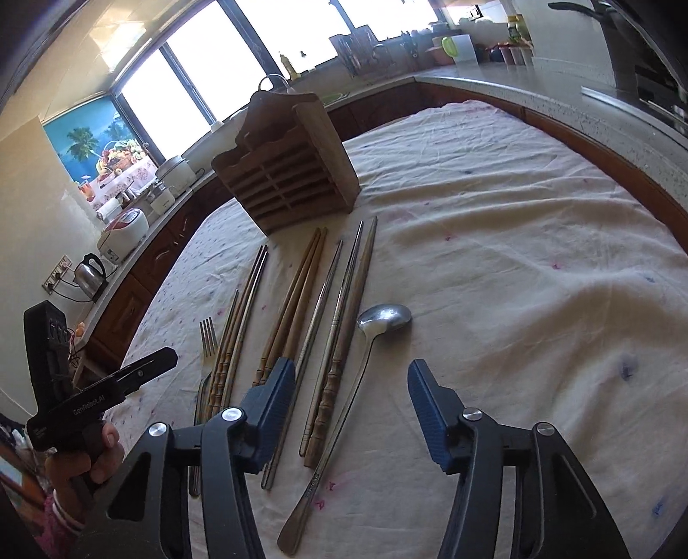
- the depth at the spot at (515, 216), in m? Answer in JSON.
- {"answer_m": 0.178}
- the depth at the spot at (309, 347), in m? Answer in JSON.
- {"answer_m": 0.187}
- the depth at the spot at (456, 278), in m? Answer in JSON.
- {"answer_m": 0.170}
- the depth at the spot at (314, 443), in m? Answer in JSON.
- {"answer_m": 0.131}
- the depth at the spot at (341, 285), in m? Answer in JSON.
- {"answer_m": 0.219}
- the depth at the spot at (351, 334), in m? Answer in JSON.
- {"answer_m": 0.180}
